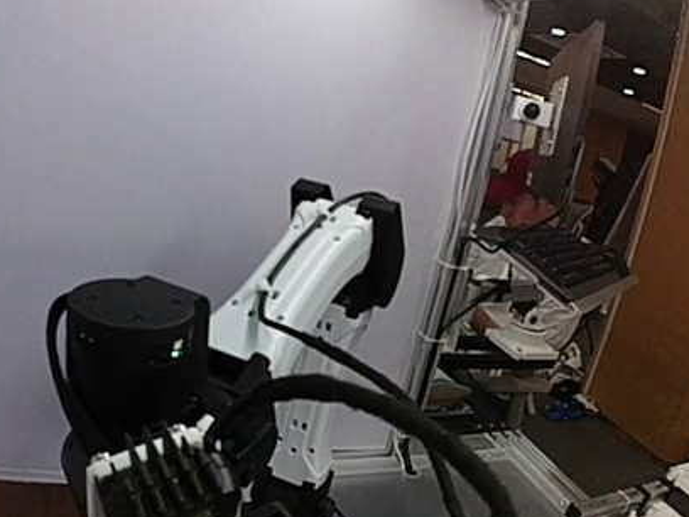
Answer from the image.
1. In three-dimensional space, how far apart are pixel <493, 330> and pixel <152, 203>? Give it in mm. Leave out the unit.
1017
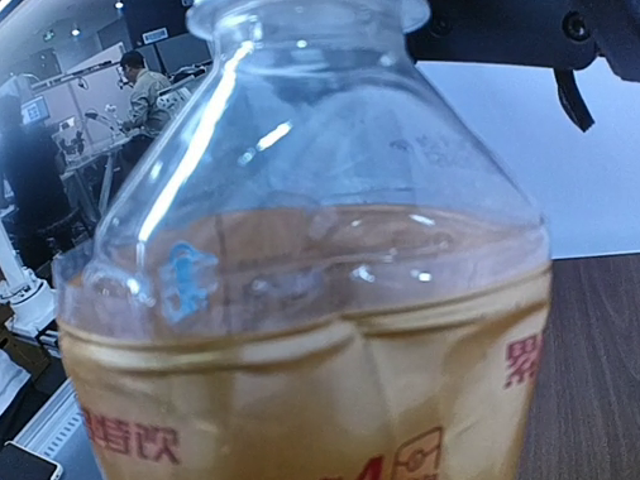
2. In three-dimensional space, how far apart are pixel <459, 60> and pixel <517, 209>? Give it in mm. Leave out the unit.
66
